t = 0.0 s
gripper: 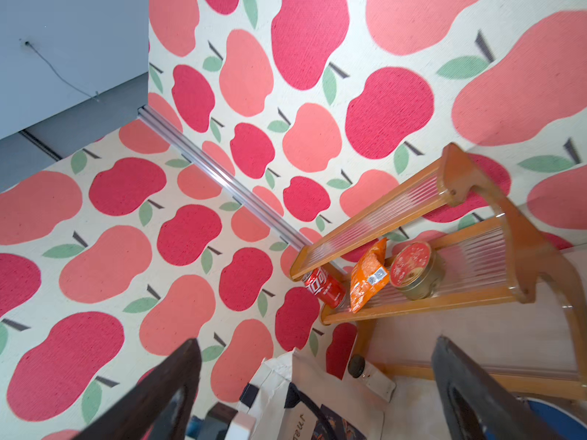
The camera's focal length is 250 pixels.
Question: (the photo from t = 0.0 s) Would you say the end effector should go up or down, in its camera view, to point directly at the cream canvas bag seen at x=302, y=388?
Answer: Down.

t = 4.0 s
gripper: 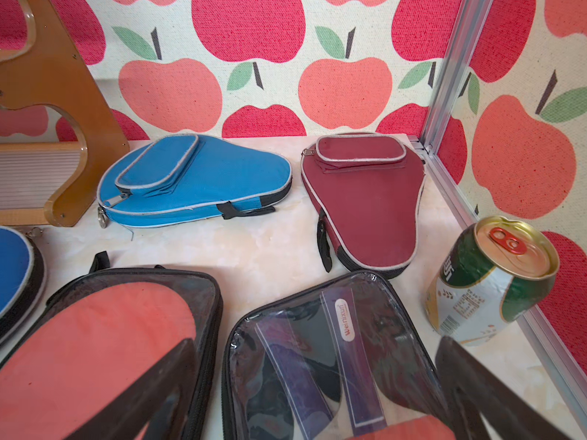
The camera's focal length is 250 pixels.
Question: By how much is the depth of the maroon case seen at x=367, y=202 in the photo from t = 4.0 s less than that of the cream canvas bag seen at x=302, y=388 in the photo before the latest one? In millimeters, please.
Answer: 131 mm.

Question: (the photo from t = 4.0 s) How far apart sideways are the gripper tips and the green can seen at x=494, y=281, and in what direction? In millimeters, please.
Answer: 127 mm to the right.

